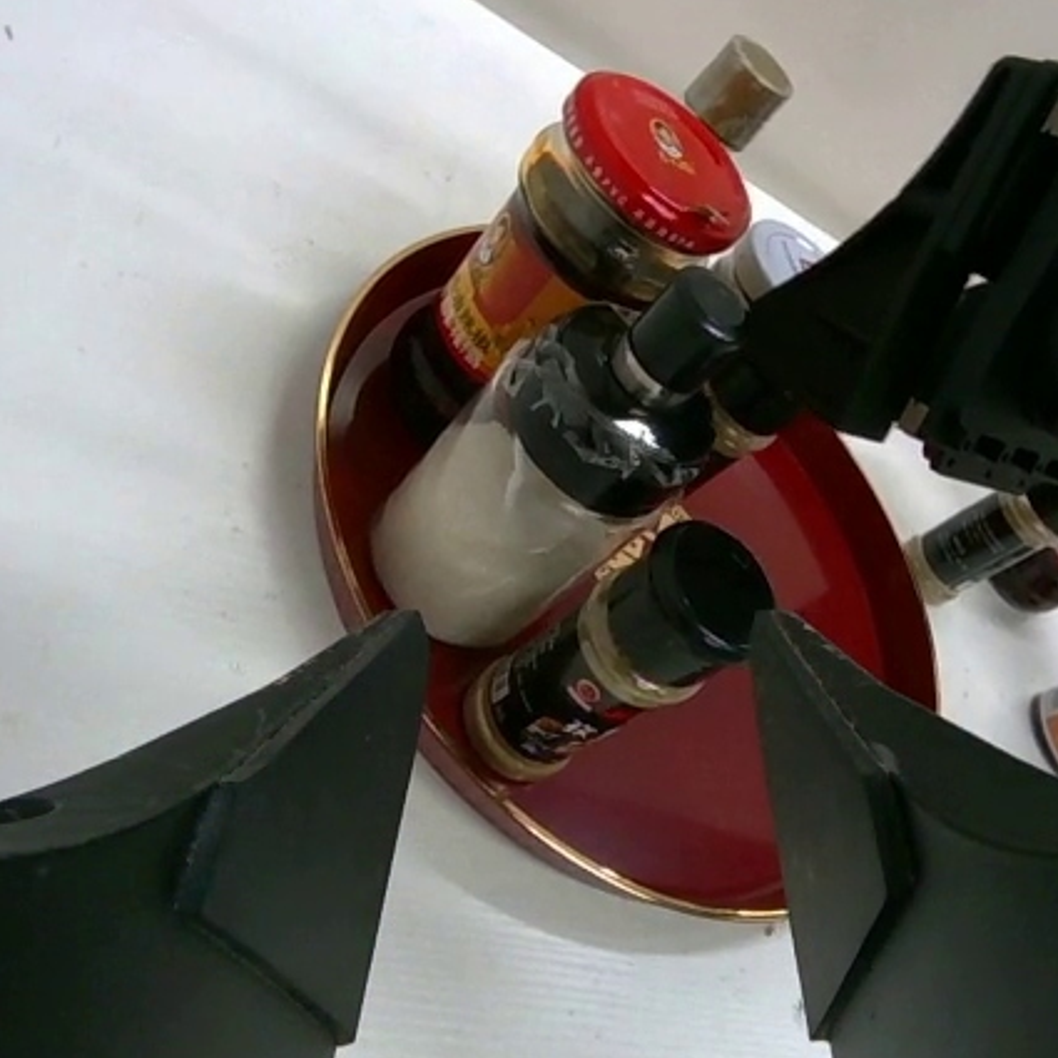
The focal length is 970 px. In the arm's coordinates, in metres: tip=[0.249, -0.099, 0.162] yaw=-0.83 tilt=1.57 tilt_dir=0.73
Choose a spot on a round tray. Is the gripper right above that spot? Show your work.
Round tray: at (660, 815)
Spot straight below the gripper: (235, 895)
Offset right in the picture ≈ 0.136 m
Offset up in the picture ≈ 0.052 m
Picture right, in the arm's axes = (cos(yaw), sin(yaw)) = (cos(-0.83), sin(-0.83)) = (0.675, -0.738)
Picture up, in the arm's axes = (-sin(yaw), cos(yaw)) = (0.738, 0.675)
Move = offset right × picture right + offset up × picture up = 0.136 × (0.675, -0.738) + 0.052 × (0.738, 0.675) = (0.130, -0.065) m
Target = tip + move = (0.249, -0.099) + (0.130, -0.065) = (0.379, -0.164) m
Length of the move = √(0.130² + (-0.065)²) = 0.145 m
Lined up (within 0.02 m)? 0.145 ≥ 0.02, so no
